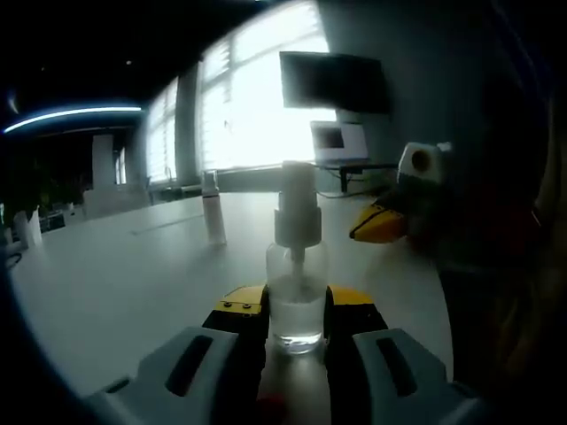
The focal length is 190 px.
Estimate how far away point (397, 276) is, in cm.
15.7
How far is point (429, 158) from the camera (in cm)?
17.9
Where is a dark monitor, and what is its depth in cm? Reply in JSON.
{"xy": [317, 80], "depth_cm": 78.9}
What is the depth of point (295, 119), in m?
1.367
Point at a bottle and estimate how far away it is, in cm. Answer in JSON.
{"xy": [296, 260], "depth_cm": 8.1}
